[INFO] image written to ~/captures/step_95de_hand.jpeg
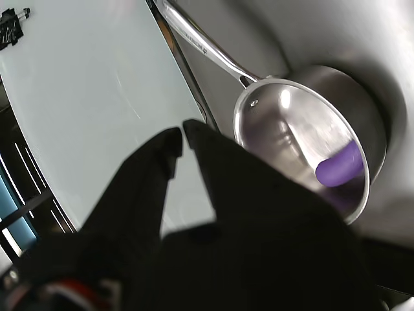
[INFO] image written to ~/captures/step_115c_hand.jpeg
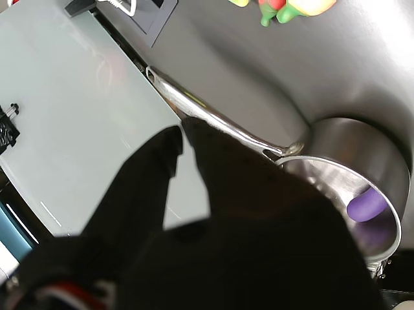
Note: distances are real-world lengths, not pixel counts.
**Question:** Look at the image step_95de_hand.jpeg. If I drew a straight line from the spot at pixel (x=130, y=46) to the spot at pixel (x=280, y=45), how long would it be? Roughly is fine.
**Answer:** 13 inches

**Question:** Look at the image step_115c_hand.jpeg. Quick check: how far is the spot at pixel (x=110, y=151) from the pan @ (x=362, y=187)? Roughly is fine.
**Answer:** That's roughly 18 inches.

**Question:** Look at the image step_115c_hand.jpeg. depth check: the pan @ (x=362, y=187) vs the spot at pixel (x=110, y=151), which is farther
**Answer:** The spot at pixel (x=110, y=151), I'd say.

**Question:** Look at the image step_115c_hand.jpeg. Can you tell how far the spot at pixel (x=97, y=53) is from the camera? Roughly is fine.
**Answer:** Close to 21 inches.

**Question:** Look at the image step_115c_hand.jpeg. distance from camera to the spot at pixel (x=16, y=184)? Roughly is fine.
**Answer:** The depth is 17 inches.

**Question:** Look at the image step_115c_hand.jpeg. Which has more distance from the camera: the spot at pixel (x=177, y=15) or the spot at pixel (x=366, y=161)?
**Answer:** It would be the spot at pixel (x=177, y=15).

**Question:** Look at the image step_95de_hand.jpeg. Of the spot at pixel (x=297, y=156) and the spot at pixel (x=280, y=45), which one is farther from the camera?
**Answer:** I think the spot at pixel (x=297, y=156).

